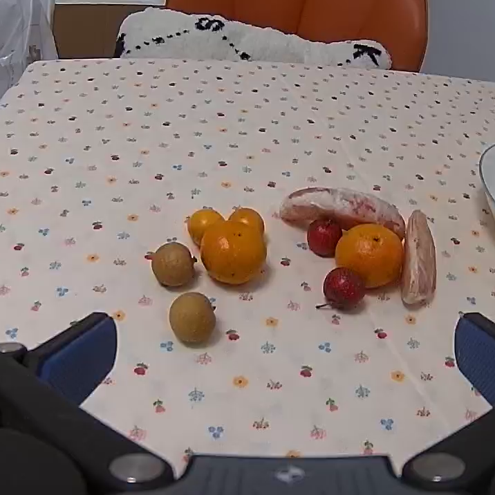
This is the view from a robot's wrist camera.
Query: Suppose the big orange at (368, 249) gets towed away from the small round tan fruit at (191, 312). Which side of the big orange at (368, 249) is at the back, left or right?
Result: left
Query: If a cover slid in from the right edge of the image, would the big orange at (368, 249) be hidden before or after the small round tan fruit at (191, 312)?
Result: before
